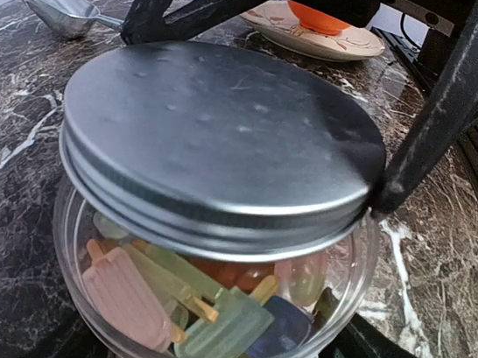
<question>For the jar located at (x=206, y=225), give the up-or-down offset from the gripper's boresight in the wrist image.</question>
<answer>Should be 0.060 m up.</answer>
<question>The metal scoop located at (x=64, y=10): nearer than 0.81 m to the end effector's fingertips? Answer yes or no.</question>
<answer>Yes</answer>
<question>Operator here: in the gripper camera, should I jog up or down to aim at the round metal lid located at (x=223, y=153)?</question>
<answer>Head up to aim at the round metal lid located at (x=223, y=153).</answer>
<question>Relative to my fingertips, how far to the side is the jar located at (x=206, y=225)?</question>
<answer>It comes to 0.002 m left.</answer>
